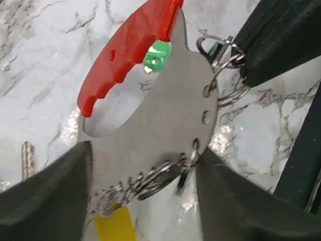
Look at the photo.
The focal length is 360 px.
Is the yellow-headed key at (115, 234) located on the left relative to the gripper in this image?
yes
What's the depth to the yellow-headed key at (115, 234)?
around 9.0 inches
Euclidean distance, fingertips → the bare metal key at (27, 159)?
around 4.8 inches
